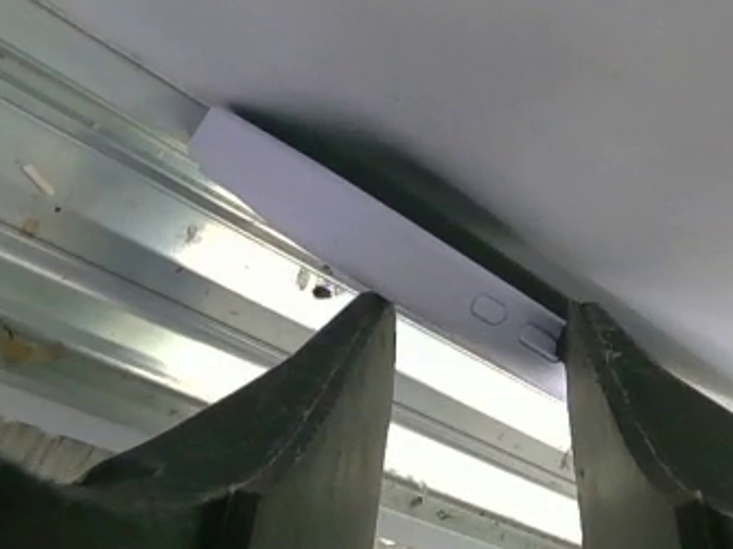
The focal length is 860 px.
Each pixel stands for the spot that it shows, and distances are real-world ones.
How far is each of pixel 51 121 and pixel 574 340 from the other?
11.0cm

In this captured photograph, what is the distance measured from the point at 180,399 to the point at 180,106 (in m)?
0.061

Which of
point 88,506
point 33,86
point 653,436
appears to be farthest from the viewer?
point 33,86

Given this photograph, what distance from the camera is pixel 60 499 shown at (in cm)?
4.4

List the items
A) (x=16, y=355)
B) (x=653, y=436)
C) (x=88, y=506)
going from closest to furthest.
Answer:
(x=88, y=506)
(x=653, y=436)
(x=16, y=355)

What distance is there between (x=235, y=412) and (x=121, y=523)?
0.162 ft

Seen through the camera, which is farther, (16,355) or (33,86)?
(33,86)

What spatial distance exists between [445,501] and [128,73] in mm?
113

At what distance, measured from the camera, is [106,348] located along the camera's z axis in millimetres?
158

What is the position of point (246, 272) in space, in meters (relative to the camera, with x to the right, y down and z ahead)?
(-0.026, -0.001, 0.193)

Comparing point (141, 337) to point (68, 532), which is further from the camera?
point (141, 337)

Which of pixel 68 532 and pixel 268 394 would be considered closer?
pixel 68 532

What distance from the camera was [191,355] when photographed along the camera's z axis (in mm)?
170

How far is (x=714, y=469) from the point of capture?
7.3cm

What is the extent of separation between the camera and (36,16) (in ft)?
0.554

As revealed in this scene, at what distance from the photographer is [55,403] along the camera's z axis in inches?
5.73

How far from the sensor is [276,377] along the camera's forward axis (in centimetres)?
10.7

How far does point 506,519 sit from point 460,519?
1.4cm

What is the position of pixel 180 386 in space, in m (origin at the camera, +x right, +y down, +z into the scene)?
(-0.033, 0.020, 0.165)

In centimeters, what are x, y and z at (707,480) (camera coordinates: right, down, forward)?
(2.9, 1.7, 7.0)

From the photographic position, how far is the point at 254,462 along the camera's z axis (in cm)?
8.1

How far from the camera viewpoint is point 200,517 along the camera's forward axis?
0.187ft
